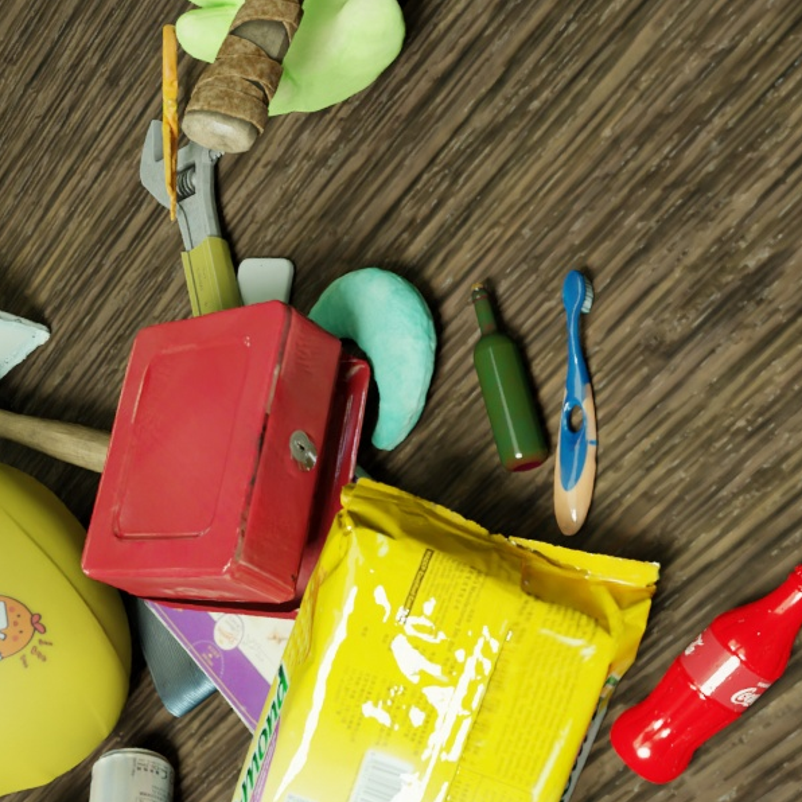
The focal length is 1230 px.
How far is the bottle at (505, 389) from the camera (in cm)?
65.2
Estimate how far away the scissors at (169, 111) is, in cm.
80.2
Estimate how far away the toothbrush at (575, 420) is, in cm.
62.8
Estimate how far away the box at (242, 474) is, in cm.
68.0
